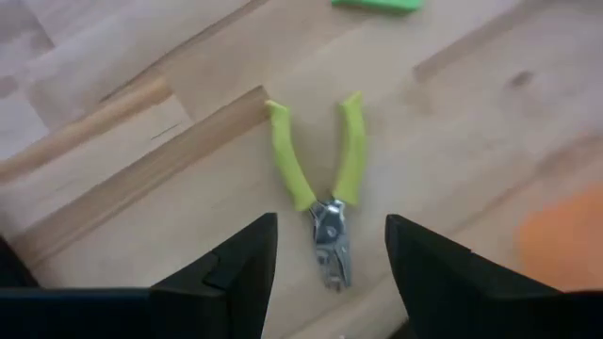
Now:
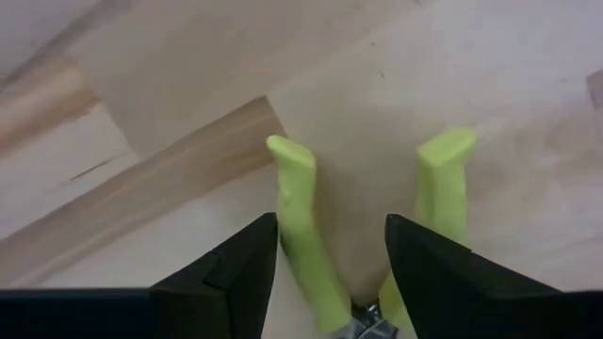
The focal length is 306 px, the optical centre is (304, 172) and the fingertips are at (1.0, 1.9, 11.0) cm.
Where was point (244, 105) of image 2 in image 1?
[251, 90]
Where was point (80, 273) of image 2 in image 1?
[151, 199]
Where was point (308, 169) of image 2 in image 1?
[286, 113]
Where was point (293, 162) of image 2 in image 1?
[279, 109]
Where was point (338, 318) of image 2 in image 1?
[307, 198]
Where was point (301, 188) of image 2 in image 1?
[283, 124]
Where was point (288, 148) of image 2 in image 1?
[276, 103]
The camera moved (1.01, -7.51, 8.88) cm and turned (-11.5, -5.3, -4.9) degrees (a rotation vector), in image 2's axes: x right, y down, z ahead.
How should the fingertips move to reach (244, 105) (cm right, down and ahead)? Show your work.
In image 1: (251, 90)
Lens distortion: small
With the camera's turn undone = (251, 90) rotated by (11.5, 5.3, 4.9) degrees = (287, 17)
Shift in y = 17 - 105 = -88 px
Pixels from centre = 17 - 172 = -155 px
Depth = (focal length * move down - pixels from centre * move ahead) / shift = (306 * (-7.51) - (-155) * 8.88) / (-88) = (-2298.06 - (-1376.4)) / (-88) = -921.66 / (-88) = 10.5 cm
Right of the camera = (x - centre x) * depth / focal length = (244 - 304) * 10.5 / 306 = -2.1 cm
Down from the camera = (y - centre y) * depth / focal length = (105 - 172) * 10.5 / 306 = -2.3 cm
Offset = (right, down, depth) - fingertips = (-2.1, -2.3, 10.5) - (1.0, 1.9, 11.0) = (-3.1, -4.2, -0.5) cm
Between the fingers? no
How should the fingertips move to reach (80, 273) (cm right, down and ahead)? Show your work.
In image 1: (151, 199)
Lens distortion: small
With the camera's turn undone = (151, 199) rotated by (11.5, 5.3, 4.9) degrees = (185, 126)
Shift in y = 126 - 273 = -147 px
Pixels from centre = 126 - 172 = -46 px
Depth = (focal length * move down - pixels from centre * move ahead) / shift = (306 * (-7.51) - (-46) * 8.88) / (-147) = (-2298.06 - (-408.48)) / (-147) = -1889.58 / (-147) = 12.9 cm
Right of the camera ~ -9.6 cm
Down from the camera ~ 4.3 cm
Offset = (right, down, depth) - fingertips = (-9.6, 4.3, 12.9) - (1.0, 1.9, 11.0) = (-10.6, 2.4, 1.9) cm
Between the fingers? no
